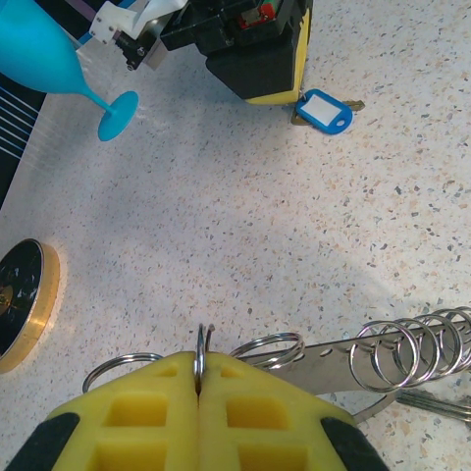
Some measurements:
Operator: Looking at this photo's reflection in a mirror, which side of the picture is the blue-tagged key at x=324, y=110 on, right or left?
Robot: left
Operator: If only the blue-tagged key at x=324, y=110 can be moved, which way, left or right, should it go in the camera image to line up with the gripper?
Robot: left
